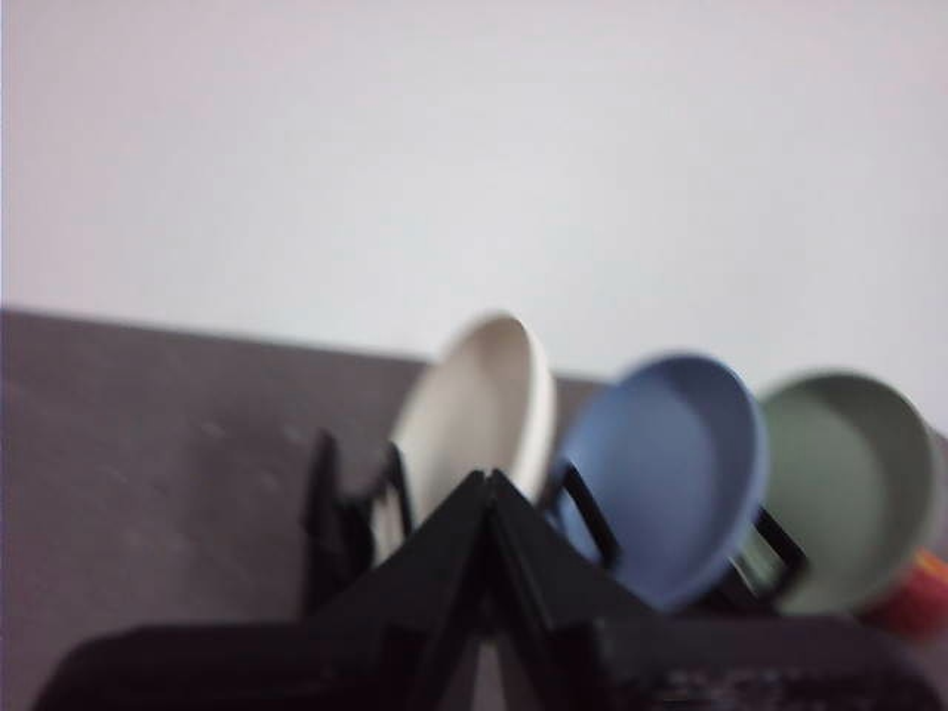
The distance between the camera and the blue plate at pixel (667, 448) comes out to 20 inches.
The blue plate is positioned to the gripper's right.
